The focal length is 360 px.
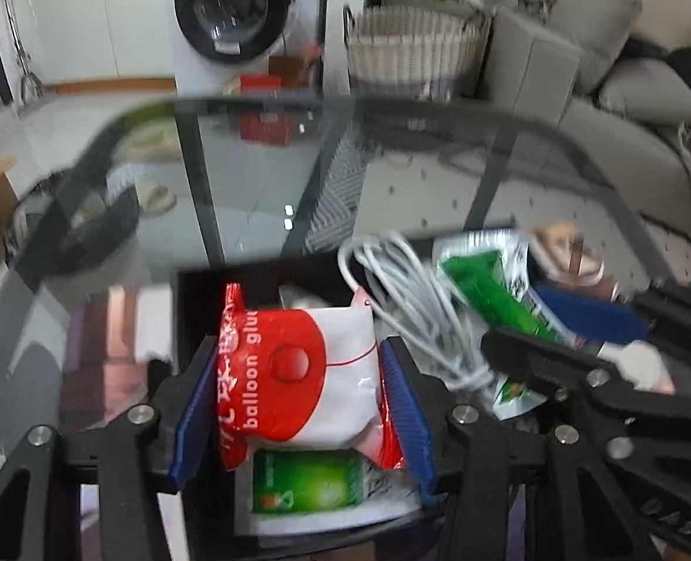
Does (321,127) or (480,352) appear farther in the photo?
(321,127)

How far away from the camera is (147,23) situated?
40.72 inches

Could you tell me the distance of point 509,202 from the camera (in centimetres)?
34.9

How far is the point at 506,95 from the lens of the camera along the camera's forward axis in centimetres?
97.7

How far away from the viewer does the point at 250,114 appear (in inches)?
16.66

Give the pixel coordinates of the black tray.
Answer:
(211, 534)

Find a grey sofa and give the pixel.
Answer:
(618, 144)

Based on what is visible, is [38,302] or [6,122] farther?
[6,122]

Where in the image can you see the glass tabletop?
(246,212)

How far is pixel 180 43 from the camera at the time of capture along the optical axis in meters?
1.041

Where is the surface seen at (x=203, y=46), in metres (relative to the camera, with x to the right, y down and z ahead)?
(-0.486, -0.828, 1.006)

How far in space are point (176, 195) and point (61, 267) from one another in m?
0.138

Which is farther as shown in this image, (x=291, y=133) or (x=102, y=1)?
(x=102, y=1)

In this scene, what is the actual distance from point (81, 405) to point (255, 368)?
0.145 meters

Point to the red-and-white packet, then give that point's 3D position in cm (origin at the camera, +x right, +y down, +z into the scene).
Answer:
(305, 378), at (-1.1, 2.8, 10.1)

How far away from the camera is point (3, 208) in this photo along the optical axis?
68.5 cm

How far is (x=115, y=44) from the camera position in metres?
1.112

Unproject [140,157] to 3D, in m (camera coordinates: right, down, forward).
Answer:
(-0.244, -0.147, 0.364)

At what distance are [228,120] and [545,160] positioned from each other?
17.22 inches

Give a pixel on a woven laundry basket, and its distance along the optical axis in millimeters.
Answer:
(414, 46), 807 millimeters

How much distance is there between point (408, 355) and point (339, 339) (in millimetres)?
21

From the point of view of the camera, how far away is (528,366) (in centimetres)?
11.0
